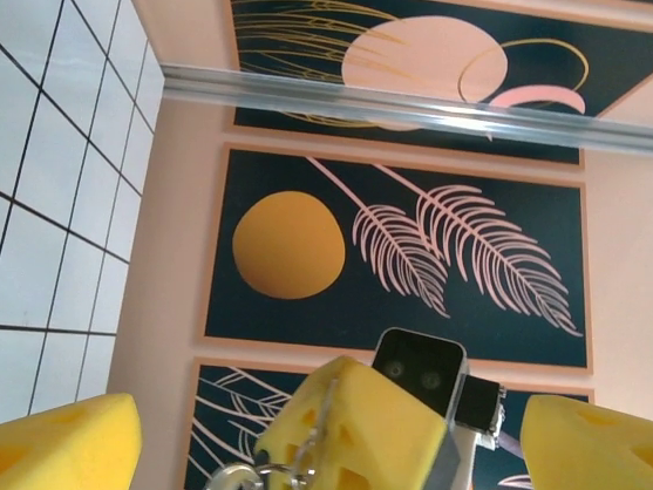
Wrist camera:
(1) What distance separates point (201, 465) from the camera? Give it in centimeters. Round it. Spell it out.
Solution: Sixty-six centimetres
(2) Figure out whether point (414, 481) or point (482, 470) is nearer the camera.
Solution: Point (414, 481)
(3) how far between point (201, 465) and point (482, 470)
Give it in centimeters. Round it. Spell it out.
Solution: Forty-two centimetres
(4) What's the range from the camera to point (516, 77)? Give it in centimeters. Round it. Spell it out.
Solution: Seventy-one centimetres
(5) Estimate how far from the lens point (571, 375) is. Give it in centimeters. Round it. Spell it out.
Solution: Seventy-four centimetres
